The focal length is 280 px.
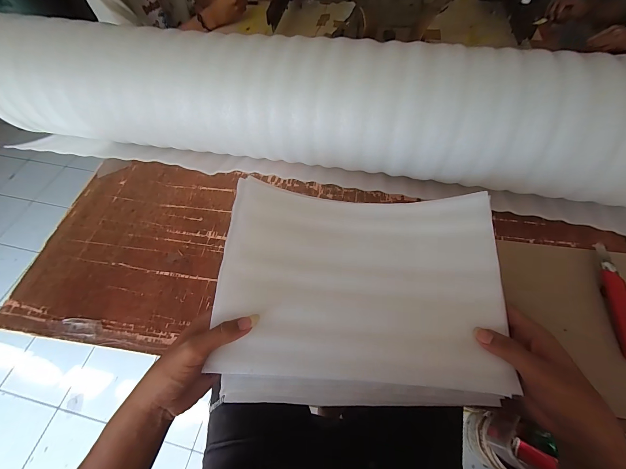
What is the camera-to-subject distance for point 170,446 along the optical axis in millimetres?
1058

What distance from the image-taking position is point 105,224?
0.516 meters

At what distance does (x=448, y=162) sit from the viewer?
1.385 ft

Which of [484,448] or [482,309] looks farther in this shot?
[484,448]

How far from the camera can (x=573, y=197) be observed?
441 millimetres

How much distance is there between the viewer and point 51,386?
4.073 feet

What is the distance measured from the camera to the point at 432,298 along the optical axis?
0.353 metres

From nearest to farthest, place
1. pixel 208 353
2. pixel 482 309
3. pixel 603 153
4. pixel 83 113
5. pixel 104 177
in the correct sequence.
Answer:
1. pixel 208 353
2. pixel 482 309
3. pixel 603 153
4. pixel 83 113
5. pixel 104 177

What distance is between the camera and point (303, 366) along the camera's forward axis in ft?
1.149

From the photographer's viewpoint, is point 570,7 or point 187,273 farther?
point 570,7

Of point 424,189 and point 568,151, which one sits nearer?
point 568,151

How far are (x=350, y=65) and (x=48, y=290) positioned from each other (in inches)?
23.60

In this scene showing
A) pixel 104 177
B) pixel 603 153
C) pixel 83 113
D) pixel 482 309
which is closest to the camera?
pixel 482 309

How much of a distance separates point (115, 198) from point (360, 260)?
0.495 m

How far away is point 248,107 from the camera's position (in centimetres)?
42.7

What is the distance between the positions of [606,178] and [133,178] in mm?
820

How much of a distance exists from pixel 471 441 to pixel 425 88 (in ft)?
4.072

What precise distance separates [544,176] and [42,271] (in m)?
0.822

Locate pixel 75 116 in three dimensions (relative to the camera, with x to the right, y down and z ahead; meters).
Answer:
(-0.441, -0.219, 0.515)

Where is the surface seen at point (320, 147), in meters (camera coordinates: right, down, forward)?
(0.012, -0.139, 0.445)

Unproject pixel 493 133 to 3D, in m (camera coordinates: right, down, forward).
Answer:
(0.250, -0.141, 0.386)

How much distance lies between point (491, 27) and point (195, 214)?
3.492 feet

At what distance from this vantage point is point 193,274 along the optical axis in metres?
0.459
